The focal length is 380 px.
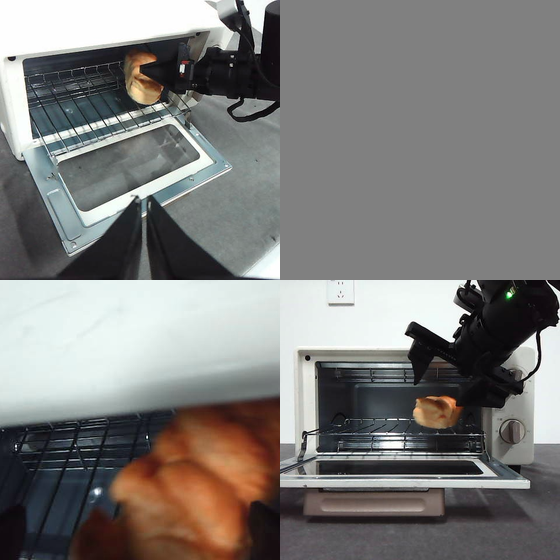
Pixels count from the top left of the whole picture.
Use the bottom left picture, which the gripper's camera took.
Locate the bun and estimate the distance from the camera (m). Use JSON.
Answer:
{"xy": [198, 508], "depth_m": 0.129}

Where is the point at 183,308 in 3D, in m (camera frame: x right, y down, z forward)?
(0.007, -0.018, 0.063)

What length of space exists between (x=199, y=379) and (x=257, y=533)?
0.247 feet

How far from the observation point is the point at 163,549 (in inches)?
5.07

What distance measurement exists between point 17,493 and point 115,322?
0.281 metres

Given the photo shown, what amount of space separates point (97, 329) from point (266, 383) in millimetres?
34

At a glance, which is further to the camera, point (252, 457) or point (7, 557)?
point (252, 457)

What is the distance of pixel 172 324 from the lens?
6.2 cm

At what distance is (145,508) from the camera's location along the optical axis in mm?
136

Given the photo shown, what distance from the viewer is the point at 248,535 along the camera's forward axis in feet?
0.410

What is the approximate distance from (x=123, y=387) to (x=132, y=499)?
0.282ft

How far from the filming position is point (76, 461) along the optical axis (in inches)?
12.53

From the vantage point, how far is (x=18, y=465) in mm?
330

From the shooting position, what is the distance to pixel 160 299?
2.65 inches

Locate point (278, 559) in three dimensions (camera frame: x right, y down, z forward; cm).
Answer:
(3.7, 3.7, 10.1)

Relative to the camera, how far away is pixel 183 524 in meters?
0.129

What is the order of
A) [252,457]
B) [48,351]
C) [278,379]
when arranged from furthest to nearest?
[252,457] → [48,351] → [278,379]

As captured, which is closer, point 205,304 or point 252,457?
point 205,304
